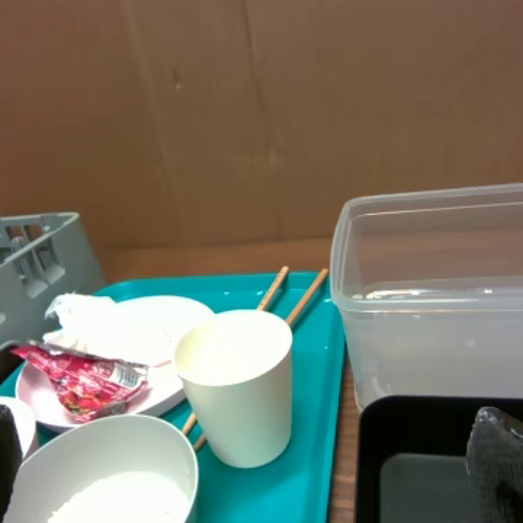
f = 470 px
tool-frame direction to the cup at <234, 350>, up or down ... down
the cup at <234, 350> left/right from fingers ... left by 6 mm
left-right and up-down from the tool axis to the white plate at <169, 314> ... left by 77 mm, down by 183 mm
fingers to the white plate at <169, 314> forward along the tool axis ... 348 mm
